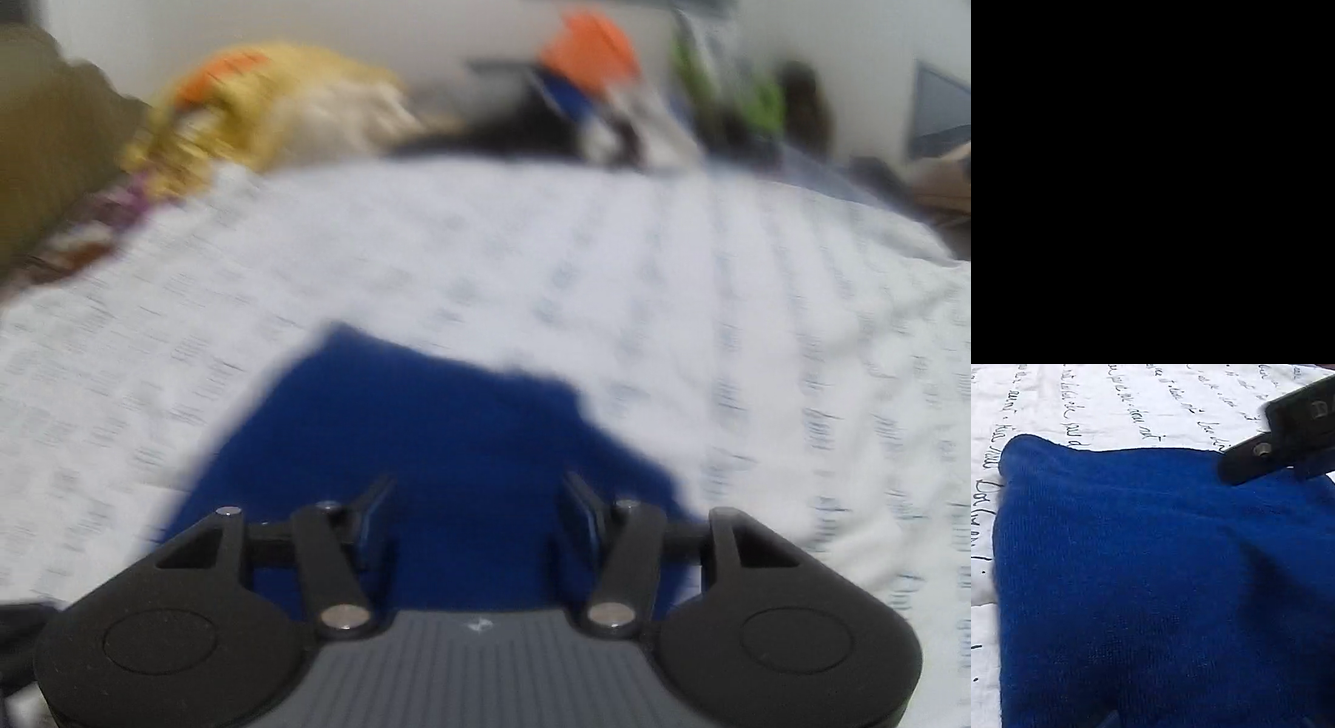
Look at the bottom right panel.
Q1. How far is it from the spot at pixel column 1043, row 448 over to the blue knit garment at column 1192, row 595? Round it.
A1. 7 inches.

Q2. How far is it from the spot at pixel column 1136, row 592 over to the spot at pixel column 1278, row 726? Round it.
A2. 3 inches.

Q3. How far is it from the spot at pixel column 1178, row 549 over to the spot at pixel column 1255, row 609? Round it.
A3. 2 inches.

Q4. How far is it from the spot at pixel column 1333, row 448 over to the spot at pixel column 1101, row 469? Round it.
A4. 7 inches.

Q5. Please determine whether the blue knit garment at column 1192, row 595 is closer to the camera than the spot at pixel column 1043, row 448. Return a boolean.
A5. True

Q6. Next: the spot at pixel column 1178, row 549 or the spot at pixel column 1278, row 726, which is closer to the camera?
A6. The spot at pixel column 1278, row 726.

